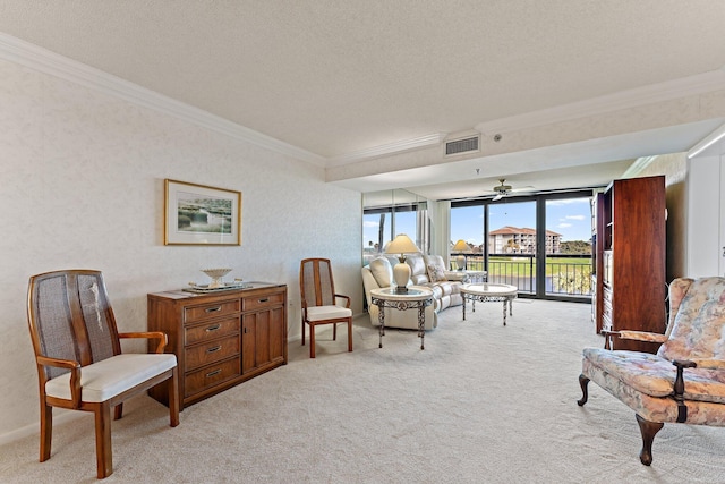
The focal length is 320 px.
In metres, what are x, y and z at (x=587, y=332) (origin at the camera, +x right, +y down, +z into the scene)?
(3.19, 1.29, 4.53)

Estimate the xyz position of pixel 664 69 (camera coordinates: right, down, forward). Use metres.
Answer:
(2.21, -1.26, 2.33)

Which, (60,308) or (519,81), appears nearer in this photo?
(60,308)

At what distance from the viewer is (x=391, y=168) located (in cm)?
414

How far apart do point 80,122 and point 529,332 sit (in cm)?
542

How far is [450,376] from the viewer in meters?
3.01

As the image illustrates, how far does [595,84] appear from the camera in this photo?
8.34 ft

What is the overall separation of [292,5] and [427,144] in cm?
239

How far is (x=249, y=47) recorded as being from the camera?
210 centimetres

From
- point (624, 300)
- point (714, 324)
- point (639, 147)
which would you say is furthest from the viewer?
point (624, 300)

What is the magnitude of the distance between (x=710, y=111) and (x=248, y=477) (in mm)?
4046

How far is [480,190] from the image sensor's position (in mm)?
7000

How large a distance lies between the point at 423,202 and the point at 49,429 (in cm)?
688

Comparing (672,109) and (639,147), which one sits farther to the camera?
(639,147)

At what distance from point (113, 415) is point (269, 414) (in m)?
1.13

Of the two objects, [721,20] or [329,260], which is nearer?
[721,20]

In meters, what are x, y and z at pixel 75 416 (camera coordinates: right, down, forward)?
(-2.12, 1.29, 2.35)

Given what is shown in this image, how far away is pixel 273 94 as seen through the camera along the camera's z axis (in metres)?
2.76

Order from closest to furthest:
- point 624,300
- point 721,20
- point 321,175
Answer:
1. point 721,20
2. point 624,300
3. point 321,175

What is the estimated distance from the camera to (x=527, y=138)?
3199mm

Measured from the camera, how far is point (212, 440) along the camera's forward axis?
205 cm

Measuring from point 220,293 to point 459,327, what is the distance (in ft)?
11.6

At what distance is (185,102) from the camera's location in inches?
114
